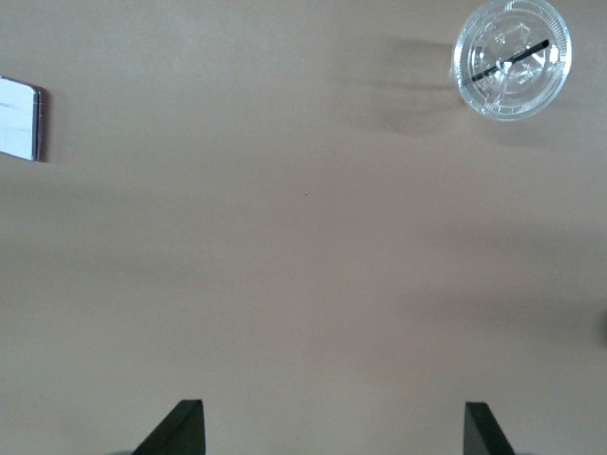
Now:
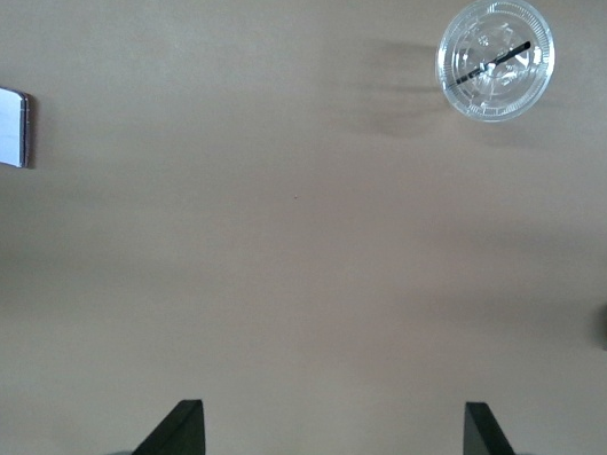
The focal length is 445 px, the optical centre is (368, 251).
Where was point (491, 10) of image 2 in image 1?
[509, 8]
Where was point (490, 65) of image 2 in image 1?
[506, 64]
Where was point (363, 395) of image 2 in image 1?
[370, 393]
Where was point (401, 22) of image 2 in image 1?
[415, 19]
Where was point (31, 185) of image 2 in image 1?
[41, 178]
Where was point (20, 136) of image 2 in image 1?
[32, 130]
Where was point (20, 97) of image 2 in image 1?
[33, 91]
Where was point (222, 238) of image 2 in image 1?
[232, 234]
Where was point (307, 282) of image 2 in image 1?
[316, 279]
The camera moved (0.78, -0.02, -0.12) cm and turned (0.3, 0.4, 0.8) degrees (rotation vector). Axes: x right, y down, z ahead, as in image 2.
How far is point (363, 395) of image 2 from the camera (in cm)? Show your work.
Match in image 1: (370, 393)
Lens distortion: small
Without the rotation = (370, 393) rotated by (-0.3, -0.4, -0.8) degrees = (369, 396)
Parallax in x = 369 - 363 = 6 px, too small to triangulate
Estimated depth ≈ 63.3 cm
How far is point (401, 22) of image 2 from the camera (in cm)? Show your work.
Match in image 1: (415, 19)
Lens distortion: small
Without the rotation = (415, 19) rotated by (-0.3, -0.4, -0.8) degrees = (409, 22)
Parallax in x = 409 - 401 = 8 px, too small to triangulate
Estimated depth ≈ 49.0 cm
